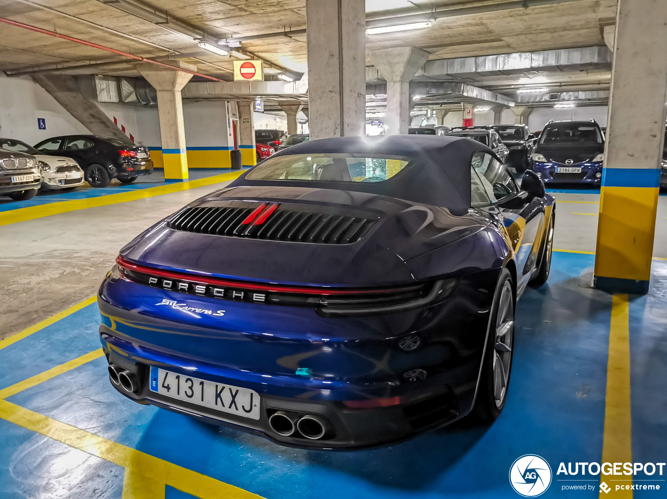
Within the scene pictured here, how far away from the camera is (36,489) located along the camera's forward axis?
186 centimetres

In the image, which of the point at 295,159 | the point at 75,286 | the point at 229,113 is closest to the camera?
the point at 295,159

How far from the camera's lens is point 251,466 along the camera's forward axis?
1972 mm

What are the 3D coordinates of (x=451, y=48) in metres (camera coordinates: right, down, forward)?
(3.52, -6.00, 14.39)

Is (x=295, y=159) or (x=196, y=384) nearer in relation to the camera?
(x=196, y=384)

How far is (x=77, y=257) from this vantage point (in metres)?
5.62

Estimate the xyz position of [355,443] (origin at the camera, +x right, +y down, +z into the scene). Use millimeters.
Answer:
(72, 627, 1558)

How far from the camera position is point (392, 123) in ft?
48.0

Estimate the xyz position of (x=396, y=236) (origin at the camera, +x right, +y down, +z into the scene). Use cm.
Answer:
(22, -5, 173)

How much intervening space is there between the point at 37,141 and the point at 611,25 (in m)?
18.6

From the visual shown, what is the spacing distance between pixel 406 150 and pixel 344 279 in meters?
1.07

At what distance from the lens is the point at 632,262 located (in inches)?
161

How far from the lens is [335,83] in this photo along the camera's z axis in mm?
6316

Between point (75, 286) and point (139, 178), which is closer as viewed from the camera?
point (75, 286)

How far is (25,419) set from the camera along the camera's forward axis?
7.64 ft

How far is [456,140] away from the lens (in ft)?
8.49

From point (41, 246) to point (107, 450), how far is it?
5.08 metres

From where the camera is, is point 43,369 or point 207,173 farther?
point 207,173

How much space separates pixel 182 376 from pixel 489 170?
2.19m

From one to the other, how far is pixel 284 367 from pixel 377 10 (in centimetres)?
990

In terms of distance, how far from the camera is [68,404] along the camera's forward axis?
2.46m

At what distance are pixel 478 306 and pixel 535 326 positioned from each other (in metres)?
1.81

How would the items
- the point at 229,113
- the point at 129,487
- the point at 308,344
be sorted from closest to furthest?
the point at 308,344
the point at 129,487
the point at 229,113
